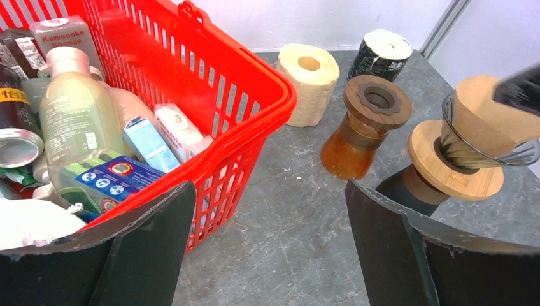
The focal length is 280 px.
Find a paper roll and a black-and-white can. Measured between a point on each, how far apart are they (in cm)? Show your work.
Paper roll: pixel (312, 79), depth ≈ 45.1 cm
Black-and-white can: pixel (382, 53), depth ≈ 54.8 cm
Offset in the image plane ≈ 17.3 cm
Depth offset = 54.8 − 45.1 = 9.7 cm
Total distance = √(offset in the image plane² + depth offset²) = √(17.3² + 9.7²) = 19.8 cm
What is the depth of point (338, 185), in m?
0.464
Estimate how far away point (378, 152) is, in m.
0.526
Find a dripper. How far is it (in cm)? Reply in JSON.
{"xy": [455, 160], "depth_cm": 32.2}
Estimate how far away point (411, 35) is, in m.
0.765
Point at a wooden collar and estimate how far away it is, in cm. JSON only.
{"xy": [396, 117], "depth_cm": 37.5}
